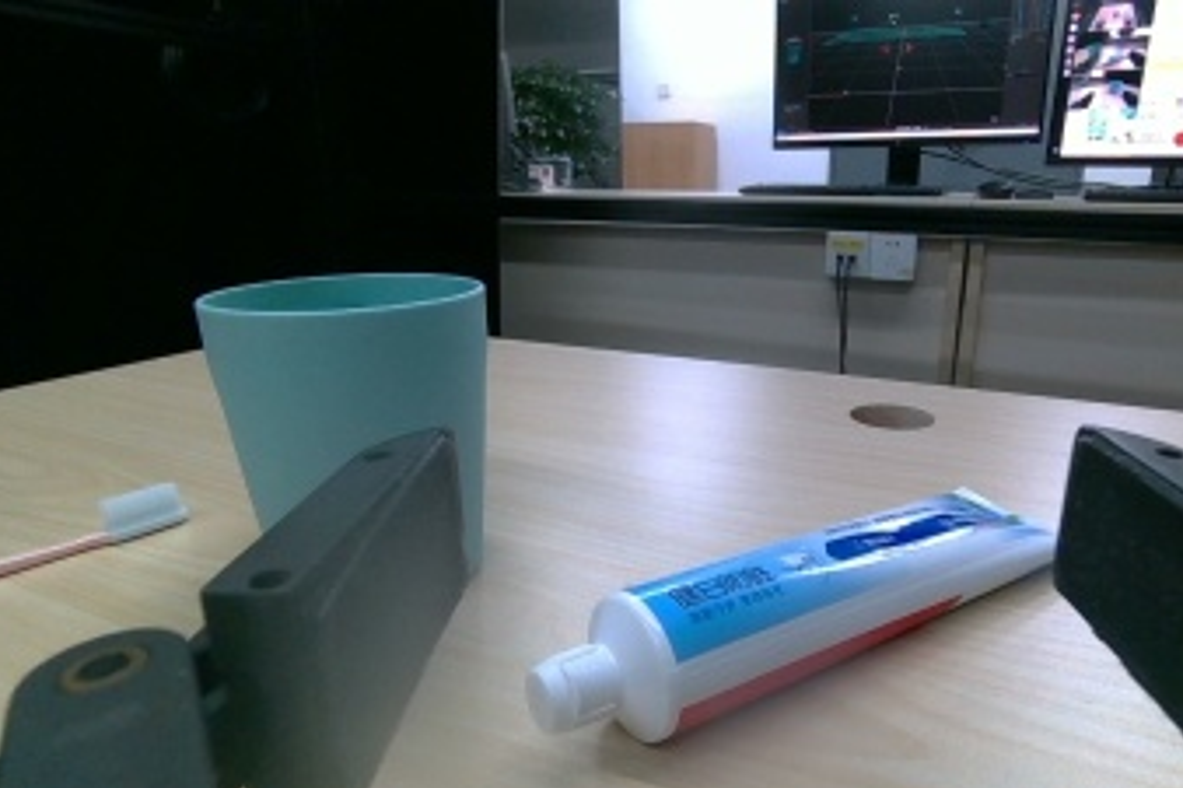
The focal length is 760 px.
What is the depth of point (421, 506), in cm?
8.4
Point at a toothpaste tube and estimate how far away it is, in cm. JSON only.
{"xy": [796, 607], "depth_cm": 20.1}
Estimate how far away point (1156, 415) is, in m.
0.460
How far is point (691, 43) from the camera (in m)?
2.277
